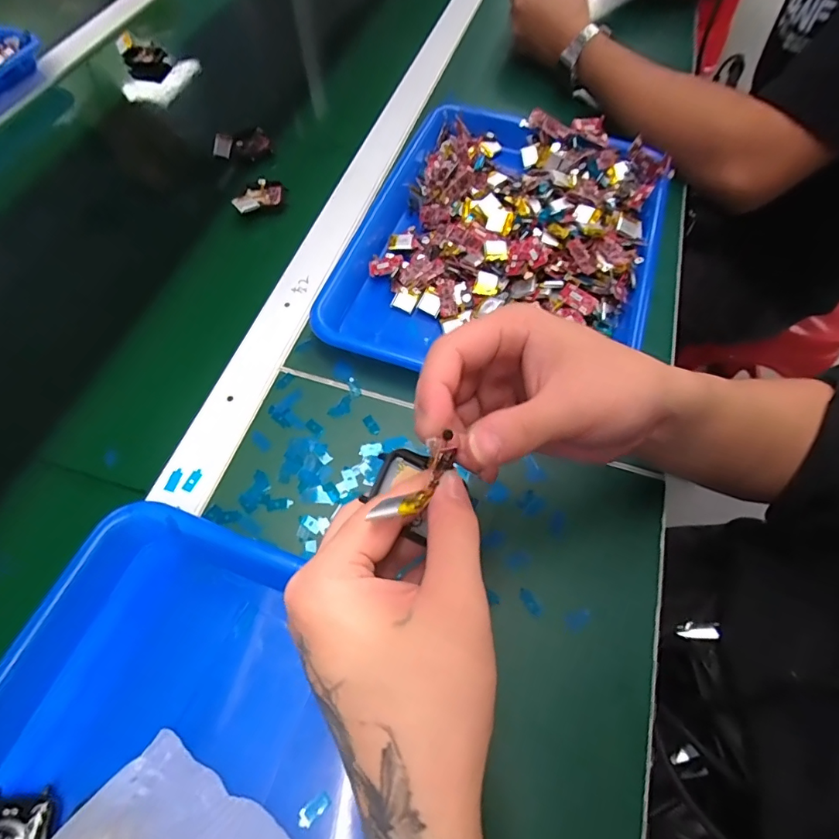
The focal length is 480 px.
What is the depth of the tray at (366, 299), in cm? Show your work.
Opposite edges: (310, 310), (650, 310)
Real span ≈ 30.6 cm
Span in the image = 650 − 310 = 340 px
Depth = focal length × real span ÷ span in the image = 480 × 30.6 ÷ 340 = 43.2 cm
